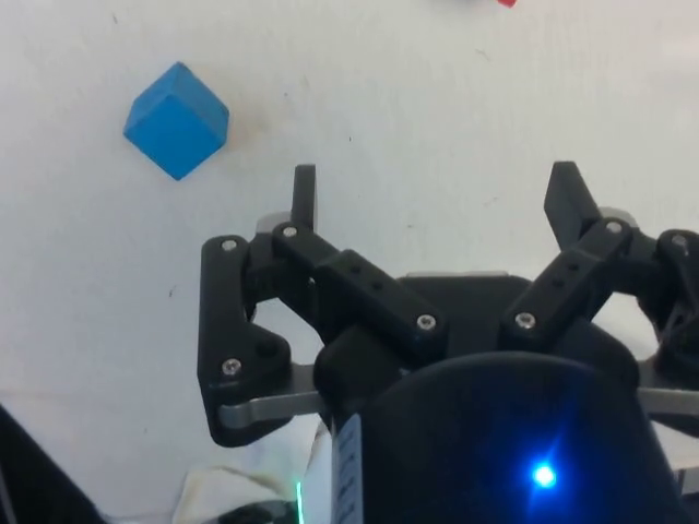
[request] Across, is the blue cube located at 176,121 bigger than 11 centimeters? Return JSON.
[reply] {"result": false}
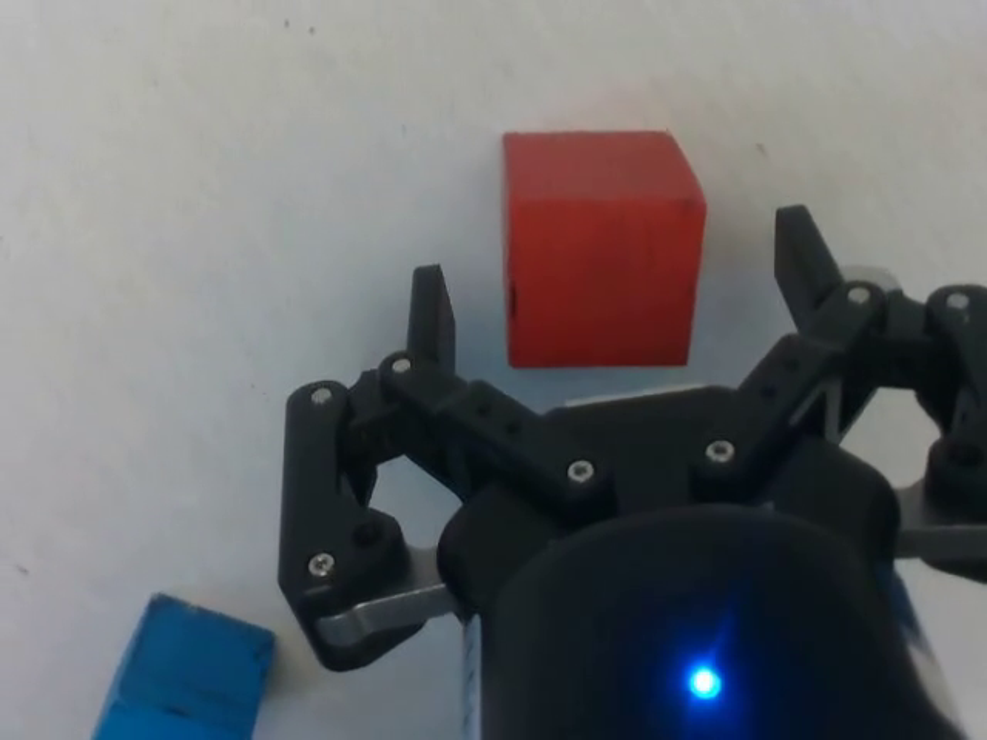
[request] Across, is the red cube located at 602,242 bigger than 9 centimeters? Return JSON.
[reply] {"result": false}
